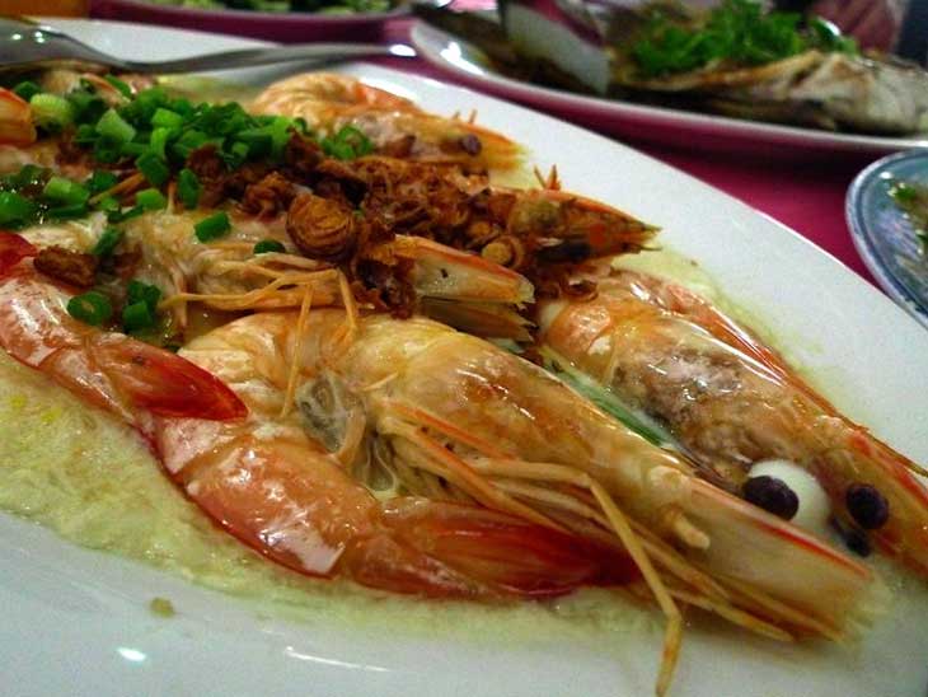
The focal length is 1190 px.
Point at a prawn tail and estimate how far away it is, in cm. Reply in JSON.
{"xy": [488, 553], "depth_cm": 18.6}
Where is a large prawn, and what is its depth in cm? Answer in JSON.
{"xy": [551, 467], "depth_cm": 19.1}
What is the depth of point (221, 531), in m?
0.191
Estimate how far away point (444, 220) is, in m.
0.250
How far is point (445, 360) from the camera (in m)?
0.208
